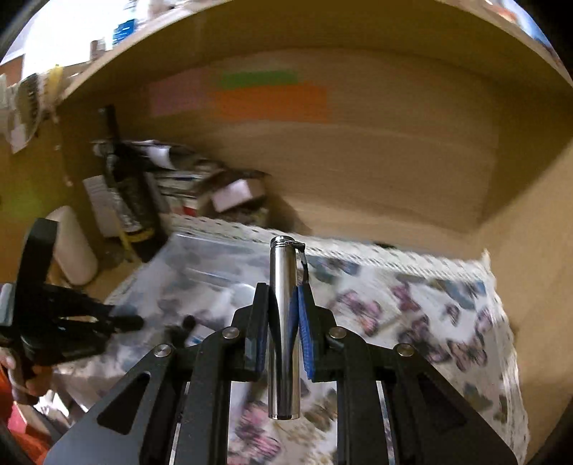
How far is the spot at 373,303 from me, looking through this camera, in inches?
About 10.9 inches.
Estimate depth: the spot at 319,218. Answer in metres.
About 0.422 metres.
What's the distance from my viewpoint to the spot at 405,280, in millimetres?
About 300 millimetres.
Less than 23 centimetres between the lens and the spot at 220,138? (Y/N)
N.
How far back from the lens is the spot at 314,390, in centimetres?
About 18.8 centimetres.
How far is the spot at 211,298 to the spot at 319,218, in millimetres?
About 248 millimetres.
